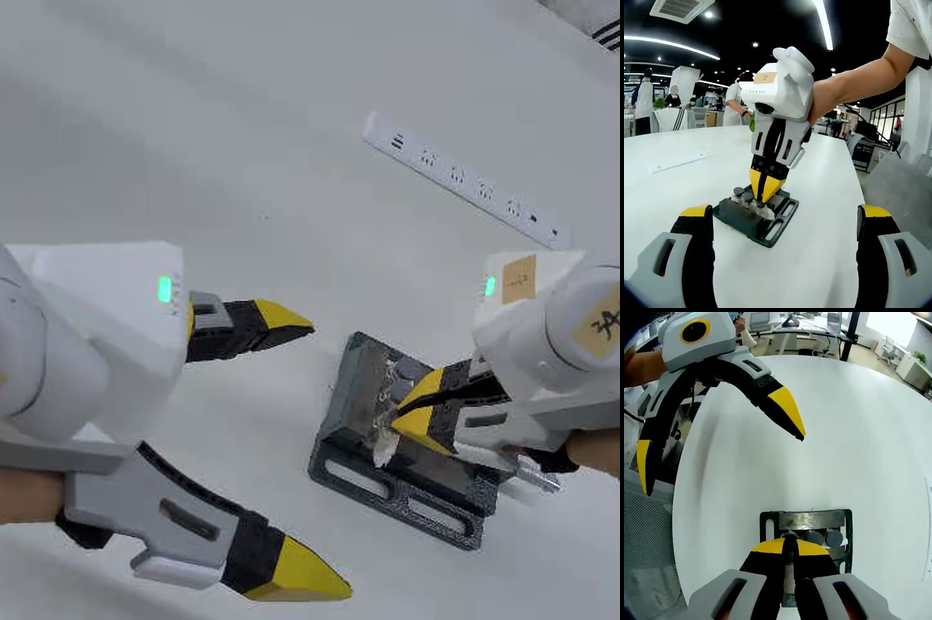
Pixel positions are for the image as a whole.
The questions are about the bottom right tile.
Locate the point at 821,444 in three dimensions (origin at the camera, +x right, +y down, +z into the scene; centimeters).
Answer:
(7.5, -3.8, 22.8)

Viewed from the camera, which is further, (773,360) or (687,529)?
(773,360)

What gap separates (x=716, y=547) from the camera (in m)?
0.174

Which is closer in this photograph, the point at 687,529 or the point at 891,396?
the point at 687,529

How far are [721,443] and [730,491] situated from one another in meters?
0.096

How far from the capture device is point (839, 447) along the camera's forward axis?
22.5 cm

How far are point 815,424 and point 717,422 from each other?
0.655 ft

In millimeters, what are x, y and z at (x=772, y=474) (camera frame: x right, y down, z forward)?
(-10, 13, 213)

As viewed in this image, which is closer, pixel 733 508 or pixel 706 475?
pixel 733 508

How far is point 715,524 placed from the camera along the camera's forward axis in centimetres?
18.8

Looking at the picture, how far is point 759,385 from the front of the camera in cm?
10.5

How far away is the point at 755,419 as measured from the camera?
256 mm

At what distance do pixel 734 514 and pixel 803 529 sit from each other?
11.0 cm

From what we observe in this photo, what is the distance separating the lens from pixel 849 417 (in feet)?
0.823

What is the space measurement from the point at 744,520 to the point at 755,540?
34 millimetres

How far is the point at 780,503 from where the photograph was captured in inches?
7.71

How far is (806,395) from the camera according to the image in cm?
27.7

